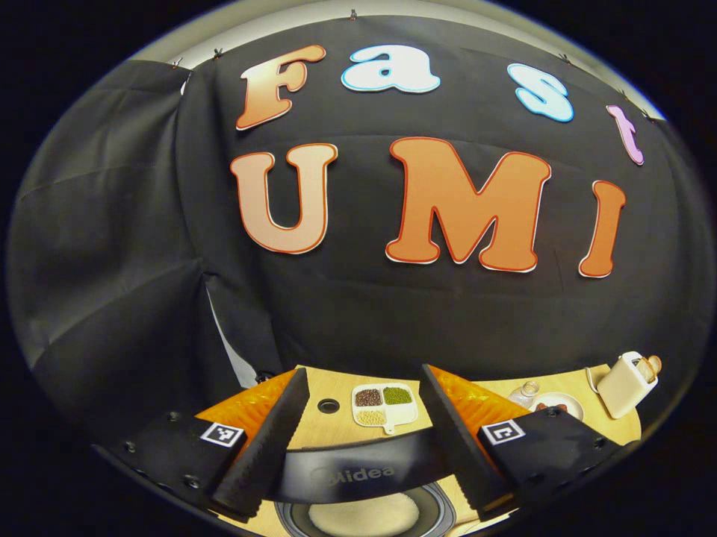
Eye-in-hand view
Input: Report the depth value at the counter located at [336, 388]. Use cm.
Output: ~55.6 cm.
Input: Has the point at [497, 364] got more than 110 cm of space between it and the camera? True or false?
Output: False.
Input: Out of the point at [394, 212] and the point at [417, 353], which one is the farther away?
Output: The point at [417, 353].
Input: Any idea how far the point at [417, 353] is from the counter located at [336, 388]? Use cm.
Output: ~23.9 cm.
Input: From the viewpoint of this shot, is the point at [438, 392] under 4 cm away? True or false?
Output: False.
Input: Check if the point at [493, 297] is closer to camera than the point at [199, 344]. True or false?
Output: True.
